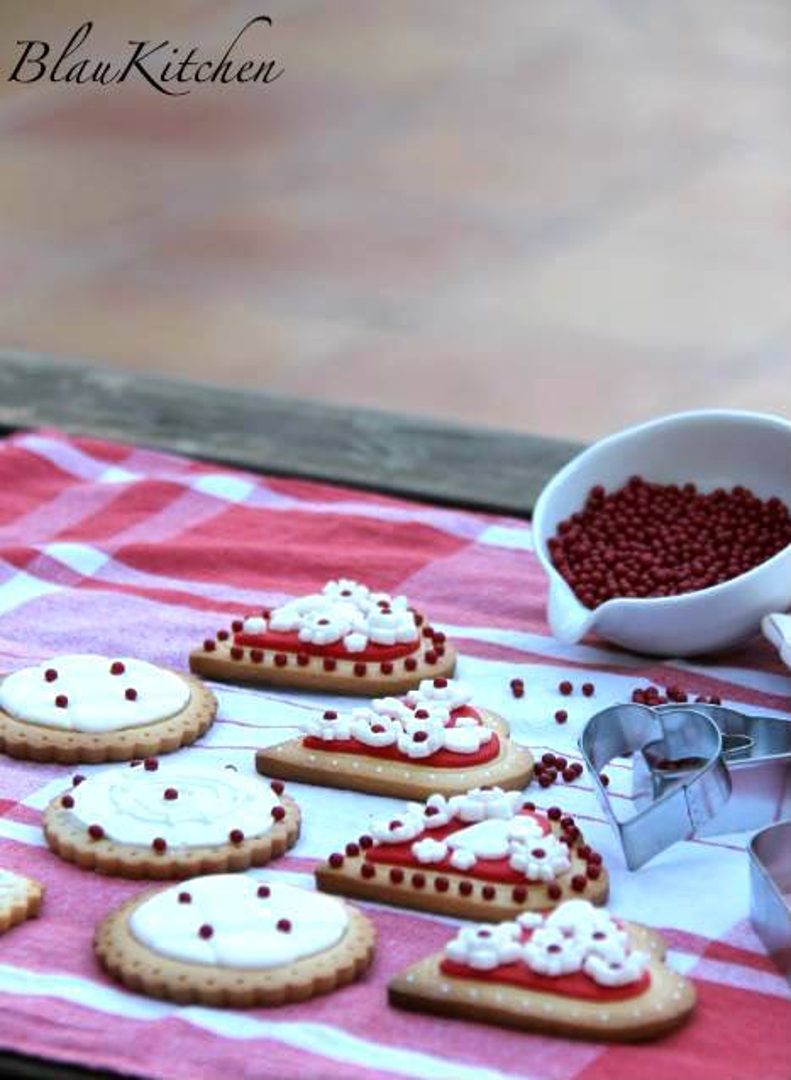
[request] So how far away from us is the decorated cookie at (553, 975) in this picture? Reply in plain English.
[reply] Somewhere near 68.7 cm.
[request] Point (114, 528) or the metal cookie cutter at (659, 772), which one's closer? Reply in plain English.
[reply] The metal cookie cutter at (659, 772).
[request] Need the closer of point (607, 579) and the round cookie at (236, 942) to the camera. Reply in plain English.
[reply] The round cookie at (236, 942) is nearer the lens.
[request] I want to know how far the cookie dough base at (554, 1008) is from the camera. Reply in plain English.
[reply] About 68.1 cm.
